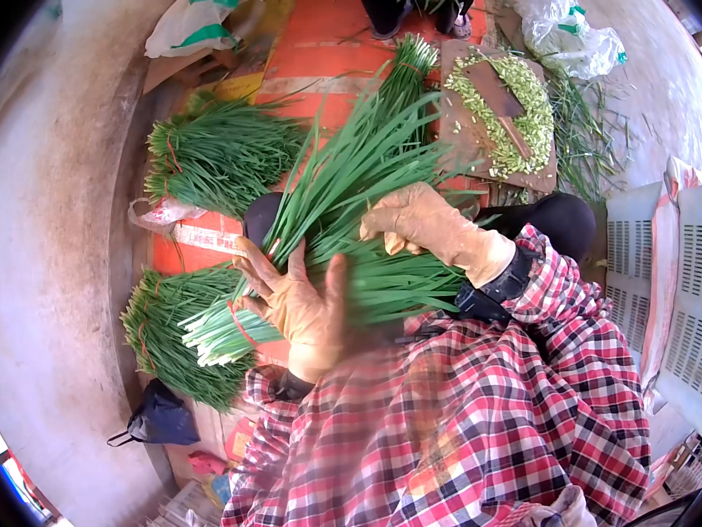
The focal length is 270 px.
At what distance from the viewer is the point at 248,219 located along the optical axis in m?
0.376

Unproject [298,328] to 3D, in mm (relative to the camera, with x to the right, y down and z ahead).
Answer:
(-61, 75, 300)

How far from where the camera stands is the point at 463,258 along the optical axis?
0.256m

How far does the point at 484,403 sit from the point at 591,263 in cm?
94.9

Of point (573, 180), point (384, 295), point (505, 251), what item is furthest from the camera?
point (573, 180)

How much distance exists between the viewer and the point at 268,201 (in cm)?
36.8

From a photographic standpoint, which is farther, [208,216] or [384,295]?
[208,216]

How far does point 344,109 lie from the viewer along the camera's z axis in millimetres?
713

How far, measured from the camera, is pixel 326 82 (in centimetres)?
71.7

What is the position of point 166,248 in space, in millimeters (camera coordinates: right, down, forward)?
(-684, -57, 827)

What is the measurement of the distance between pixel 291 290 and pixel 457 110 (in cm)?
57.5

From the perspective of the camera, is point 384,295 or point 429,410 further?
point 384,295

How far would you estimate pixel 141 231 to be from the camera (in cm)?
85.3

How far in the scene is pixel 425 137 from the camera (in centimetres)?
67.9

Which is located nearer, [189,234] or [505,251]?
[505,251]

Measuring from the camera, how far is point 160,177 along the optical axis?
2.415 ft

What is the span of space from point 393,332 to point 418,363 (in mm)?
104

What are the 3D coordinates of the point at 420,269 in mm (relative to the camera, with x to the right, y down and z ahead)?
(84, 7, 320)

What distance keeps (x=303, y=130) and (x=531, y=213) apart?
2.090 ft

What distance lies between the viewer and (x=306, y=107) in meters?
0.718

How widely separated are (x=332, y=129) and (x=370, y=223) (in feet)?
1.709

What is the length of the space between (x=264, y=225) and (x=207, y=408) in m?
1.008

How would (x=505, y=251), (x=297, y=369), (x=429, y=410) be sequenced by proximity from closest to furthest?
(x=429, y=410) → (x=505, y=251) → (x=297, y=369)
